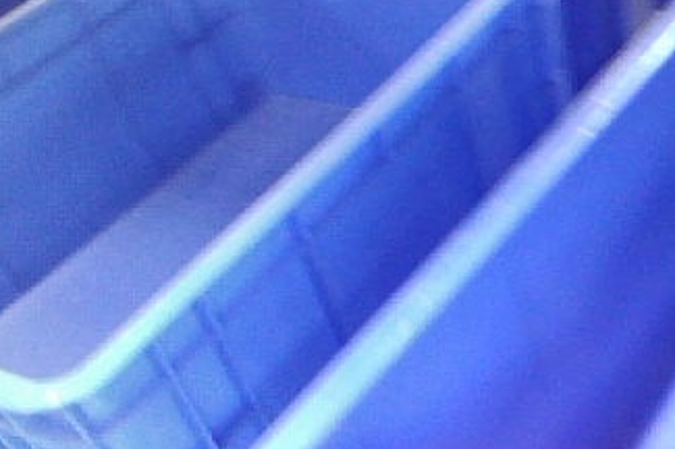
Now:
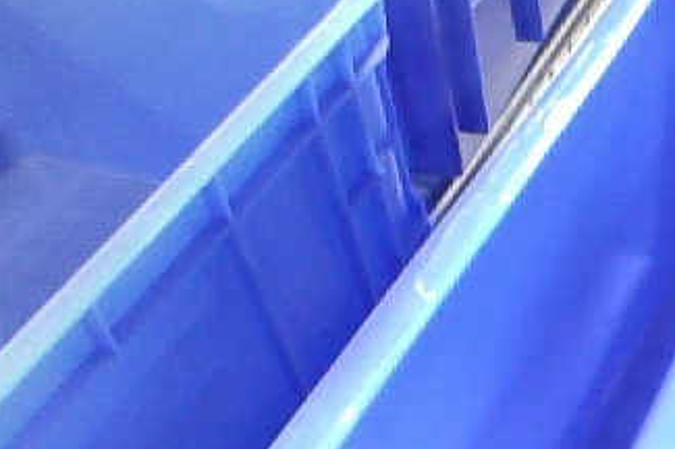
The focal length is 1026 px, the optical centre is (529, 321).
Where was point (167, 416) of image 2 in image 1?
[411, 221]
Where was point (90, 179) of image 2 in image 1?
[321, 111]
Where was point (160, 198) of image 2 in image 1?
[420, 62]
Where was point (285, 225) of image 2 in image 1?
[492, 103]
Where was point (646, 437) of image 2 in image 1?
out of view
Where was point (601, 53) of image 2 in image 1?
out of view
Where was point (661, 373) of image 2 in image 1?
out of view
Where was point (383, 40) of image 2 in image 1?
out of view
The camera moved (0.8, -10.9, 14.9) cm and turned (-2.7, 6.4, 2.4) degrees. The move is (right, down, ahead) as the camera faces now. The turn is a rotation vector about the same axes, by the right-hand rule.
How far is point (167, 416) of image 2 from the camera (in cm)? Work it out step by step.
In image 1: (411, 221)
Lens distortion: small
Without the rotation = (411, 221) rotated by (2.7, -6.4, -2.4) degrees = (287, 177)
Shift in y = 177 - 416 = -239 px
Pixels from centre = 177 - 321 = -144 px
Depth = (focal length · move down - pixels from centre · move ahead) / shift = (1026 · (-10.9) - (-144) · 14.9) / (-239) = (-11183.4 - (-2145.6)) / (-239) = -9037.8 / (-239) = 37.8 cm
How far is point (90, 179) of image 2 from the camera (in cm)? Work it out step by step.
In image 1: (321, 111)
Lens distortion: small
Without the rotation = (321, 111) rotated by (2.7, -6.4, -2.4) degrees = (185, 65)
Shift in y = 65 - 179 = -114 px
Pixels from centre = 65 - 321 = -256 px
Depth = (focal length · move down - pixels from centre · move ahead) / shift = (1026 · (-10.9) - (-256) · 14.9) / (-114) = (-11183.4 - (-3814.4)) / (-114) = -7369 / (-114) = 64.6 cm
